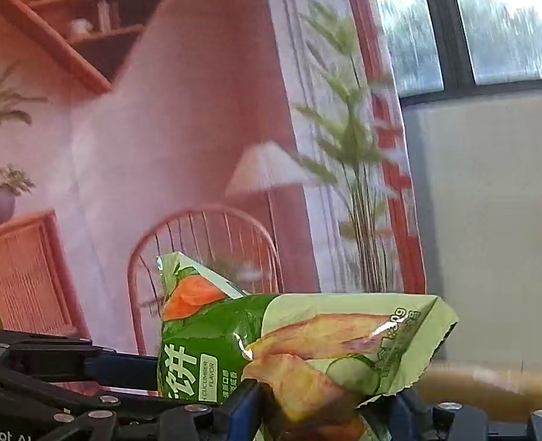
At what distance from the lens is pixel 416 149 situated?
149.8 centimetres

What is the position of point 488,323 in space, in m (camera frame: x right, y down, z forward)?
(0.798, 0.363, 1.435)

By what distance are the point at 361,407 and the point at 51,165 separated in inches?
39.32

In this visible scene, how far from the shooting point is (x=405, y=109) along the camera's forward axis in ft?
4.931

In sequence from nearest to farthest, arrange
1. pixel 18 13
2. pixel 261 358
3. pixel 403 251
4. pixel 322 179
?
pixel 261 358, pixel 18 13, pixel 322 179, pixel 403 251

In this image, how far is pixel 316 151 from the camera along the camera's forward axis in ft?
3.921

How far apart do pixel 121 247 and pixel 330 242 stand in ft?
1.870

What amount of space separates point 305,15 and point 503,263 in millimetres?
1041

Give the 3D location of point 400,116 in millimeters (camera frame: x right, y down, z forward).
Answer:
(396, -331, 1303)

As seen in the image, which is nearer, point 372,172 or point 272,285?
point 272,285

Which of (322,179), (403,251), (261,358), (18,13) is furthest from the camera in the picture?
(403,251)

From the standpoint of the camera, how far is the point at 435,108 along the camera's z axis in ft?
4.673

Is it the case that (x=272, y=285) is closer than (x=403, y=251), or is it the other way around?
(x=272, y=285)

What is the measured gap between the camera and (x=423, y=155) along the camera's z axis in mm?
1481

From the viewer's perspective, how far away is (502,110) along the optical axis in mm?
1272

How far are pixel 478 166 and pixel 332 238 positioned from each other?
0.594 m

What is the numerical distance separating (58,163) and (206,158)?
0.365 m

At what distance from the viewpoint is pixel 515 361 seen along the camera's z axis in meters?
1.385

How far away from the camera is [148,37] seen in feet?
3.293

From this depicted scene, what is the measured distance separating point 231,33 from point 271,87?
0.610ft

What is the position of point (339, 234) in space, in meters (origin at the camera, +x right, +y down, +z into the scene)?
(0.193, 0.038, 1.235)

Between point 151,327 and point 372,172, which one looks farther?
point 372,172

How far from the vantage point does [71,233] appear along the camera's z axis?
3.130ft
